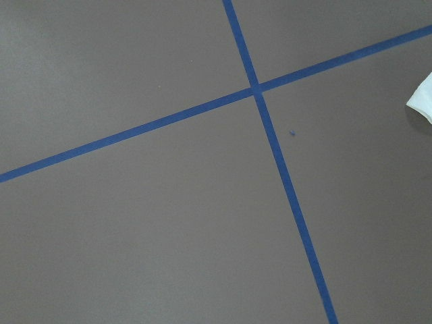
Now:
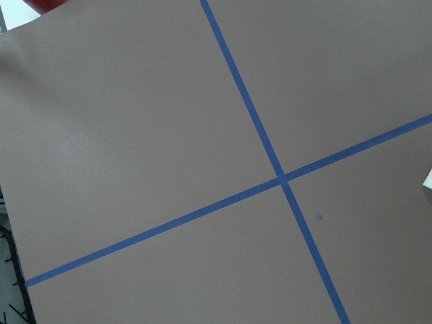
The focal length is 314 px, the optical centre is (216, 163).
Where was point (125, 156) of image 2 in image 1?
[75, 51]
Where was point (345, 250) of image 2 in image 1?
[315, 169]
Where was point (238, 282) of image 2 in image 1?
[199, 198]
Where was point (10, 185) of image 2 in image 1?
out of view
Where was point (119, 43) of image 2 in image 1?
out of view
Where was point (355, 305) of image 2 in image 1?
[319, 225]
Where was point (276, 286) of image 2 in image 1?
[239, 204]
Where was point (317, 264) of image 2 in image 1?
[284, 182]
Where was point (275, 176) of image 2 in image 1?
[249, 86]
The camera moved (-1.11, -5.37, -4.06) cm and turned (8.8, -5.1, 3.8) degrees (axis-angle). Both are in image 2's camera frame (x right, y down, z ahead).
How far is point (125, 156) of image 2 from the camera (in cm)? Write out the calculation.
In image 1: (75, 51)
Lens distortion: small
Corrected for the turn = (75, 51) rotated by (-8.8, 5.1, -3.8) degrees = (107, 114)
Parallax in y = 114 - 156 = -42 px
Pixels from centre = 114 - 163 = -49 px
Depth = (focal length * move down - pixels from centre * move ahead) / parallax = (314 * (-5.37) - (-49) * (-4.06)) / (-42) = (-1686.18 - 198.94) / (-42) = -1885.12 / (-42) = 44.9 cm
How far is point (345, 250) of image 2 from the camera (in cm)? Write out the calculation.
In image 1: (315, 169)
Lens distortion: small
Corrected for the turn = (315, 169) rotated by (-8.8, 5.1, -3.8) degrees = (350, 211)
Parallax in y = 211 - 250 = -39 px
Pixels from centre = 211 - 163 = 48 px
Depth = (focal length * move down - pixels from centre * move ahead) / parallax = (314 * (-5.37) - 48 * (-4.06)) / (-39) = (-1686.18 - (-194.88)) / (-39) = -1491.3 / (-39) = 38.2 cm
